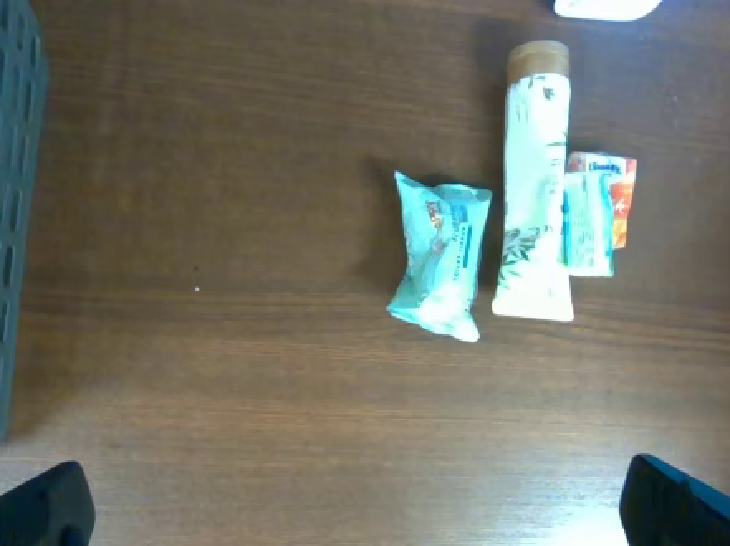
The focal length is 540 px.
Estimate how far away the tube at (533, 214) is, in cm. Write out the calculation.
True span ≈ 21.0 cm
Opposite edges: (533, 43), (533, 316)
Span in the image = 316 − 43 = 273 px
Depth = focal length × true span / span in the image = 540 × 21.0 / 273 = 41.5 cm
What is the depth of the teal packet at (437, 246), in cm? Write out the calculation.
True span ≈ 11.3 cm
Opposite edges: (431, 330), (443, 183)
Span in the image = √((443 − 431)² + (330 − 183)²) = 147 px
Depth = focal length × true span / span in the image = 540 × 11.3 / 147 = 41.5 cm
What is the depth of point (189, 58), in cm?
41.4
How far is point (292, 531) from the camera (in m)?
0.413
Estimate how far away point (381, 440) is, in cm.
42.5
